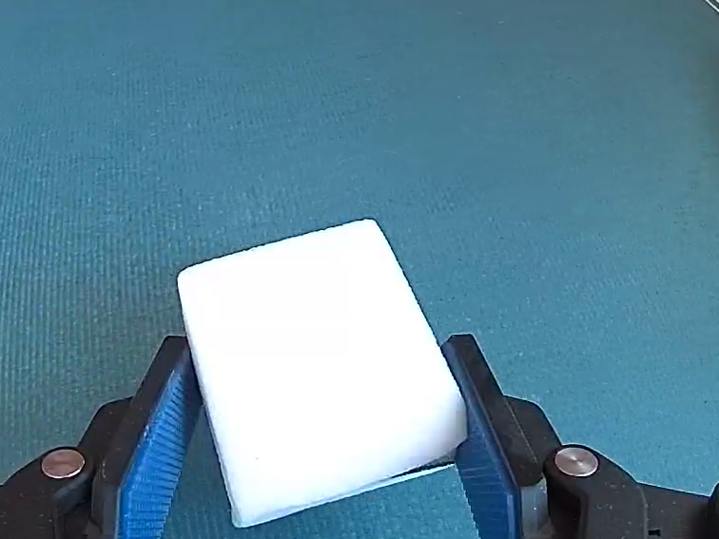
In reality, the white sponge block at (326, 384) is 43 mm wide.
